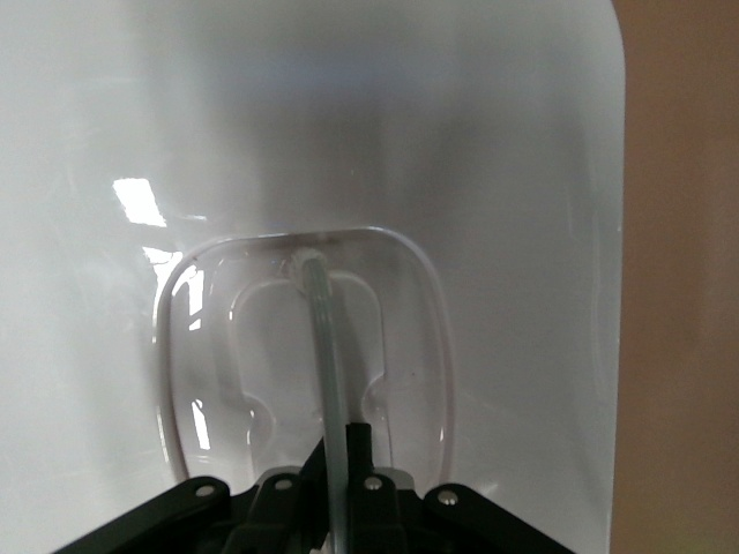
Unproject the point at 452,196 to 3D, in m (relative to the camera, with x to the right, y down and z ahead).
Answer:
(0.027, -0.030, 0.156)

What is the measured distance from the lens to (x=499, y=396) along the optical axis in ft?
0.571

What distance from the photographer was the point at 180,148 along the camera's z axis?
0.446 ft

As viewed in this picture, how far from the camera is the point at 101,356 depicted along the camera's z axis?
144 millimetres

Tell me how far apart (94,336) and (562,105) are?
177 millimetres

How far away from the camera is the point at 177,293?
149 millimetres

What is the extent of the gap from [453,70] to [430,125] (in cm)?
1.9

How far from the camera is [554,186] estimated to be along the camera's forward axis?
0.534 ft

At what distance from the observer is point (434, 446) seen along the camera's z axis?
173 mm

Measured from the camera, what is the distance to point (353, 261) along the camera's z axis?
15.5 centimetres

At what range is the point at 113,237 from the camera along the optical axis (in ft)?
0.452

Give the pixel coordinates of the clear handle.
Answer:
(327, 346)

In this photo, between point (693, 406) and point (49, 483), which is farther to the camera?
point (693, 406)

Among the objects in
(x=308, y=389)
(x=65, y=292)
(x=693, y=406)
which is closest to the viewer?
(x=65, y=292)

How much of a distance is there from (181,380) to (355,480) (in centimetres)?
7.3

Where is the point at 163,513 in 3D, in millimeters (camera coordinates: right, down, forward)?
(-49, 54, 104)

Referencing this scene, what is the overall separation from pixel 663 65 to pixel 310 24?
0.422 feet

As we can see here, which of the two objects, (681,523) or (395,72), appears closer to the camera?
(395,72)
